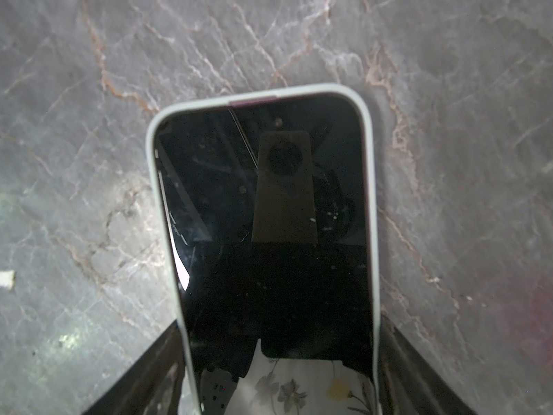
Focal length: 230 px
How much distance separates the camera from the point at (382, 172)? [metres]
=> 0.088 metres
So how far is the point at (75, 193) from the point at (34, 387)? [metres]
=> 0.087 metres
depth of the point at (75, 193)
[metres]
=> 0.094 metres
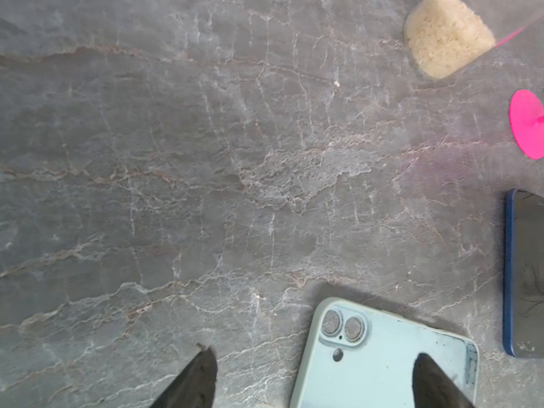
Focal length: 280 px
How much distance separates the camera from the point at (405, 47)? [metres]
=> 0.227 metres
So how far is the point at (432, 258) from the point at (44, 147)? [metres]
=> 0.249 metres
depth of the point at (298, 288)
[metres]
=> 0.173 metres
